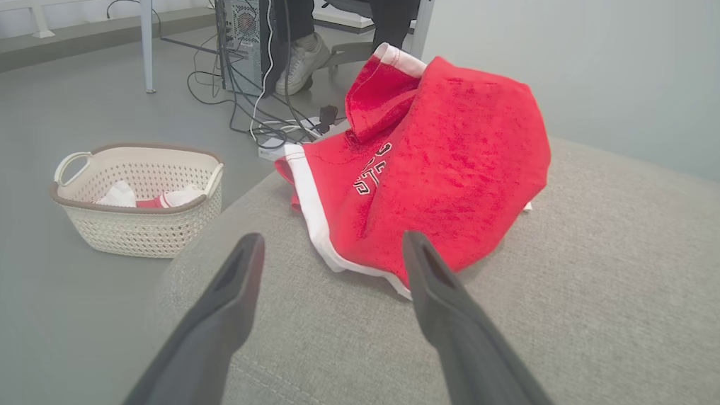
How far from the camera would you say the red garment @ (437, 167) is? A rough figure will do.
The camera is 24cm from the red garment @ (437, 167).
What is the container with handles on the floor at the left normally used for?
It is normally used for holding or carrying things such as laundry.
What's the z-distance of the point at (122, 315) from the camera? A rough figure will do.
Roughly 61cm.
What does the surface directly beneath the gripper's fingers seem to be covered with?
Woven fabric
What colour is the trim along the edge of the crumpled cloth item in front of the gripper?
White
